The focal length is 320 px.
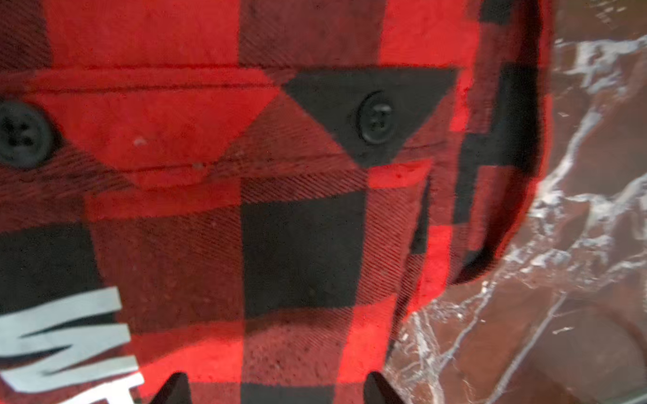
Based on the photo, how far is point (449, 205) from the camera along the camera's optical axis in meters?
0.147

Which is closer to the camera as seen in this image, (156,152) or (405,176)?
(156,152)

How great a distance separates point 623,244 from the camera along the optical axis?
0.233m

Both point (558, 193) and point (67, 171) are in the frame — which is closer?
point (67, 171)

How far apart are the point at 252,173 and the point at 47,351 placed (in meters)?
0.078

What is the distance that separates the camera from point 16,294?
0.070 metres

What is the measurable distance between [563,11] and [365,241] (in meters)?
0.146

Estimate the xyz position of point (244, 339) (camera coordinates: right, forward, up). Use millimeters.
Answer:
(-28, 108, -45)

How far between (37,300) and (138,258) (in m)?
0.027

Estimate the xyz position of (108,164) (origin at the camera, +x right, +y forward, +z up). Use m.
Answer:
(-0.049, 0.067, 0.008)

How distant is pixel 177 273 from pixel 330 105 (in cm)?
6.2

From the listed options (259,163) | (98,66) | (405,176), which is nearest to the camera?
(98,66)

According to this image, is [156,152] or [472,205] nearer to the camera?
[156,152]

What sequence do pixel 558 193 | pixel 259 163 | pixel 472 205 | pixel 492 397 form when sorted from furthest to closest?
pixel 492 397, pixel 558 193, pixel 472 205, pixel 259 163

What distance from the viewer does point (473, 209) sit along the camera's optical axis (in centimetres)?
15.5

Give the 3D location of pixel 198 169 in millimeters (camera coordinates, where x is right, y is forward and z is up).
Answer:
(-32, 77, 8)

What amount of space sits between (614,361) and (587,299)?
7.5 centimetres

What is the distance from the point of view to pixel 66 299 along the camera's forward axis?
76 mm

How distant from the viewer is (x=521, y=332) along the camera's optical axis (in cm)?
22.2

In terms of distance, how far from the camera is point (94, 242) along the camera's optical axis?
0.074 metres

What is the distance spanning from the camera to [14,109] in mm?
56

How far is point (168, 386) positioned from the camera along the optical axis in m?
0.079

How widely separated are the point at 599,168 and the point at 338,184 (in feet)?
0.612
